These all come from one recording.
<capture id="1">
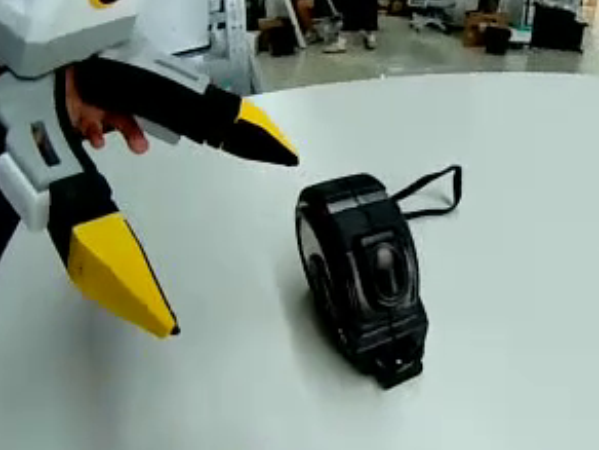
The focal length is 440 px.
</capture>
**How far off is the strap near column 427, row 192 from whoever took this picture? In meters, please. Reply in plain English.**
Roughly 0.366 m.

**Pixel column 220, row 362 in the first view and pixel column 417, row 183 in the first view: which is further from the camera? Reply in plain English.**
Pixel column 417, row 183 in the first view is further away.

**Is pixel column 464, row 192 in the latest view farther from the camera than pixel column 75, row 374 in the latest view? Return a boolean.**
True

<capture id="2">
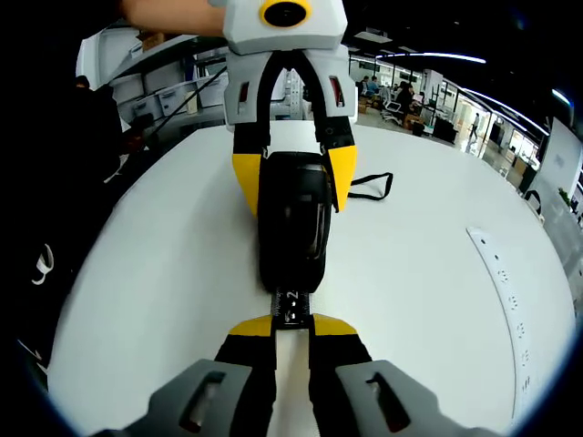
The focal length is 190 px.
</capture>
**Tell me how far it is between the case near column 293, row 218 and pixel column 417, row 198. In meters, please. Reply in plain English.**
My estimate is 0.227 m.

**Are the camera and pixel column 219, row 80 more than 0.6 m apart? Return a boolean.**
True

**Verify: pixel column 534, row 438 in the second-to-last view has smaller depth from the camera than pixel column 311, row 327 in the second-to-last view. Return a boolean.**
True

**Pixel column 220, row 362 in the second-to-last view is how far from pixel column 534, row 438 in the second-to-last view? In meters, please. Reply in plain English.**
About 0.177 m, straight-line.

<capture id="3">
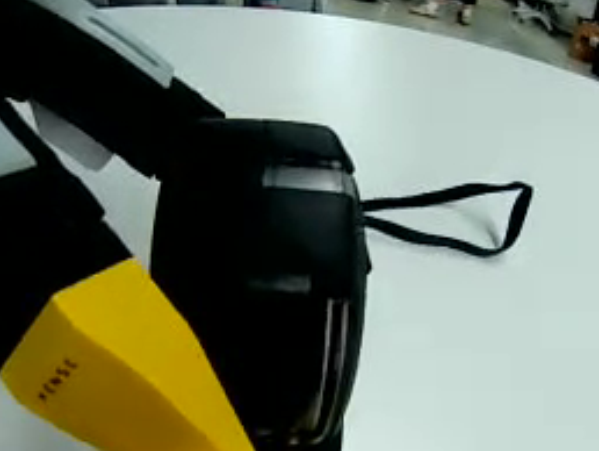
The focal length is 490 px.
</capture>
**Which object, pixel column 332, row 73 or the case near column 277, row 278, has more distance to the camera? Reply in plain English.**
Looks like pixel column 332, row 73.

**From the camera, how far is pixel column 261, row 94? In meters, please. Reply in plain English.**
The depth is 0.329 m.

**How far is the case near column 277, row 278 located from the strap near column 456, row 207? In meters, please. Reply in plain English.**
Just about 0.188 m.

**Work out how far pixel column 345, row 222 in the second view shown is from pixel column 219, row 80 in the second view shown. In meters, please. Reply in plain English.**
Just about 1.290 m.

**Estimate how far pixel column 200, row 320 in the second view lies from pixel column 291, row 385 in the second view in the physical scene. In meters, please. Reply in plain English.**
Best guess: 0.082 m.

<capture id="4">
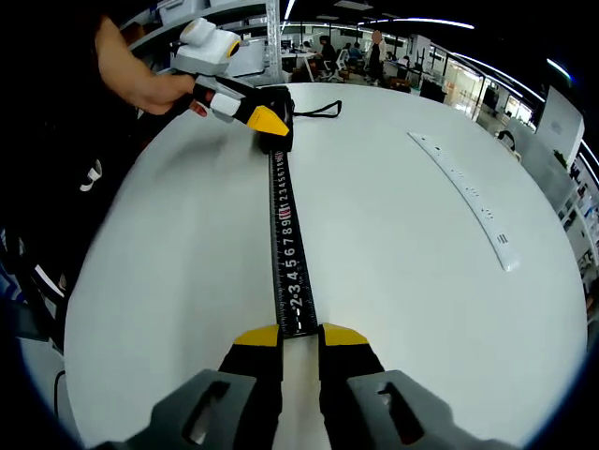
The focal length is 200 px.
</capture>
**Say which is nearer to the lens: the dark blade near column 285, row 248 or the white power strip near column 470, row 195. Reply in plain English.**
It looks like the dark blade is nearer.

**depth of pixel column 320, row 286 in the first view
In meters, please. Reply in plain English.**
Maybe 0.233 m.

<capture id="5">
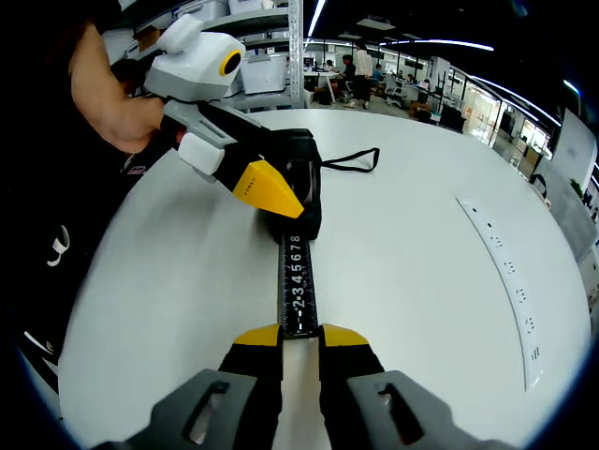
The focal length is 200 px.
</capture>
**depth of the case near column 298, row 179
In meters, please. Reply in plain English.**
Maybe 0.146 m.

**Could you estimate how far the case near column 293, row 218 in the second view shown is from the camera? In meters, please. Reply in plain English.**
Its depth is about 0.103 m.

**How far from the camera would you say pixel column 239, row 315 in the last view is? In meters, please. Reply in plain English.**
About 0.135 m from the camera.

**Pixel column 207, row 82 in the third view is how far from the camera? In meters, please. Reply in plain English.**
0.339 m or so.

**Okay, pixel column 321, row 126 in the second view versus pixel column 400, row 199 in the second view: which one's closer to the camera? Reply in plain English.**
Pixel column 321, row 126 in the second view is closer to the camera.

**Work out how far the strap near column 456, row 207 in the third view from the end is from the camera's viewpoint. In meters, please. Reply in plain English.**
About 0.248 m from the camera.

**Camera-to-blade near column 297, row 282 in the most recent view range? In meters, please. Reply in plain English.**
0.128 m, roughly.

